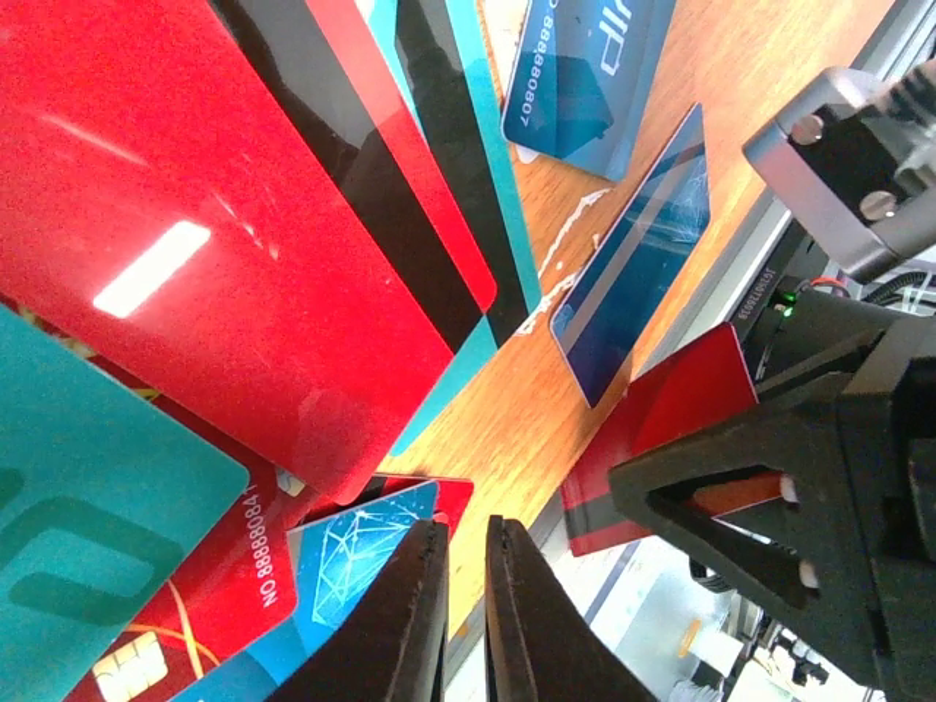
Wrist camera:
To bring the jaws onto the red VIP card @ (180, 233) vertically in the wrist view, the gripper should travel 5.5 cm up.
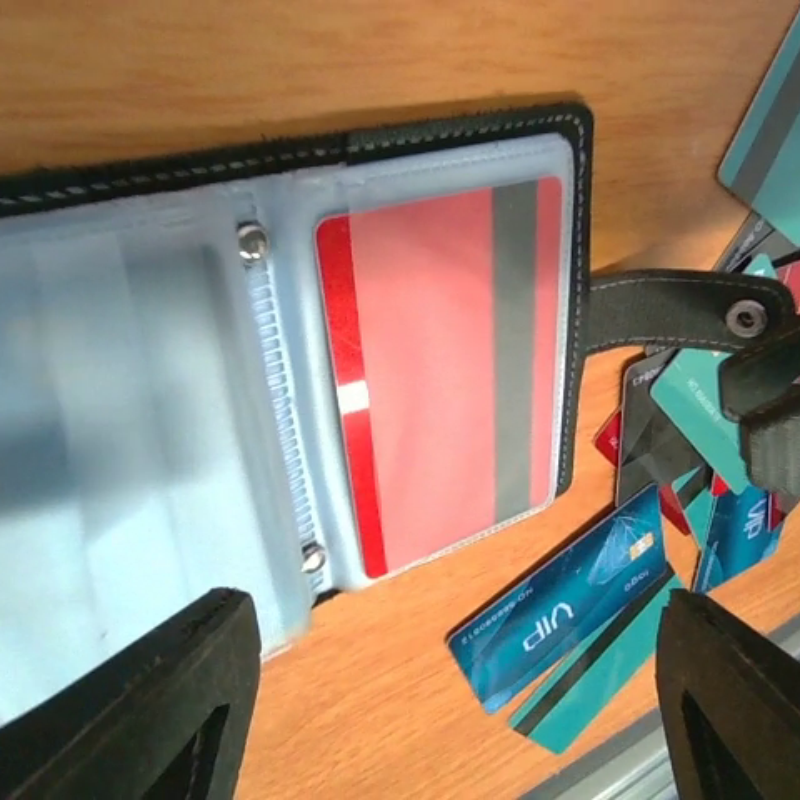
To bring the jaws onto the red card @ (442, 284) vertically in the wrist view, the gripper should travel 3.6 cm up.
